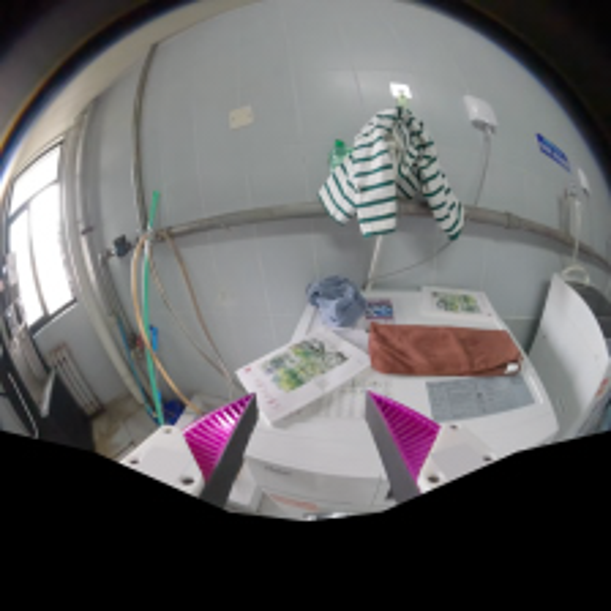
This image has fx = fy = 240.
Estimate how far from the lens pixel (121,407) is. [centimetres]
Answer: Its depth is about 157.3 cm.
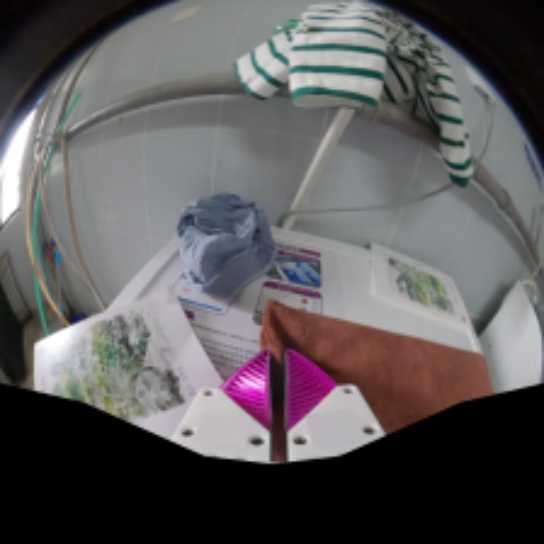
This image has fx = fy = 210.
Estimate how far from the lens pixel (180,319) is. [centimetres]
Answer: Its depth is about 20.3 cm.
